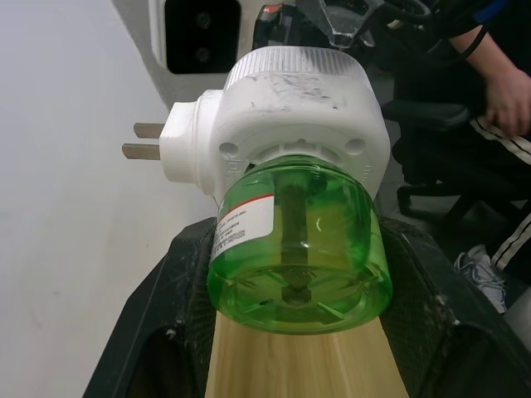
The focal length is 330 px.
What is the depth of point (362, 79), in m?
0.110
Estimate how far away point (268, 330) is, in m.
0.081
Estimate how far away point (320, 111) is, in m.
0.089
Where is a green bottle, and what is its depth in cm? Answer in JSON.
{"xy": [299, 264], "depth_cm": 6.3}
